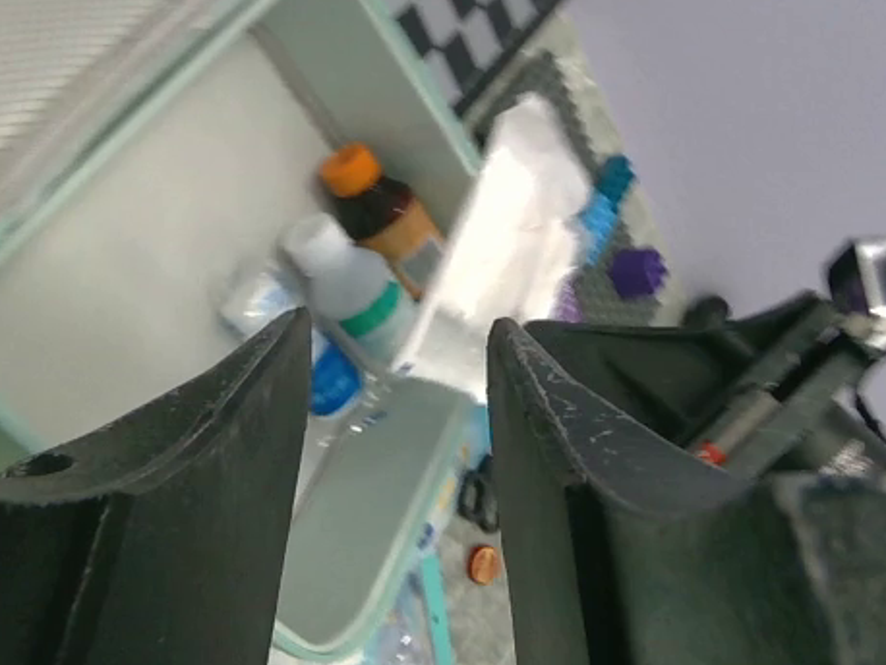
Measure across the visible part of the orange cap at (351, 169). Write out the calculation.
Real size: about 2.9 cm
Endpoints: (327, 186), (372, 156)
Size in pixels = sqrt((372 - 327)^2 + (186 - 156)^2) = 54 px
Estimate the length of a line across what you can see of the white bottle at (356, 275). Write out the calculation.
Real size: about 4.3 cm
Endpoints: (322, 317), (376, 253)
Size in pixels = sqrt((376 - 322)^2 + (317 - 253)^2) = 84 px
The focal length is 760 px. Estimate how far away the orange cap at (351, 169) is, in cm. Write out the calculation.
Depth = focal length * real size / size in pixels = 760 * 2.9 / 54 = 40.8 cm
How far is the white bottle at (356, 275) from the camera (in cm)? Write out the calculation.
Depth = focal length * real size / size in pixels = 760 * 4.3 / 84 = 38.9 cm
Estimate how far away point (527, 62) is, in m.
0.628
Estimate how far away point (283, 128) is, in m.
0.401
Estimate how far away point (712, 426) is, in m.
0.270
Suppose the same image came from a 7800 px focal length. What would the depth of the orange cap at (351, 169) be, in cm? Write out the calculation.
Depth = focal length * real size / size in pixels = 7800 * 2.9 / 54 = 418.9 cm
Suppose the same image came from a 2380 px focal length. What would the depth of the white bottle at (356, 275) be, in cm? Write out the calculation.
Depth = focal length * real size / size in pixels = 2380 * 4.3 / 84 = 121.8 cm
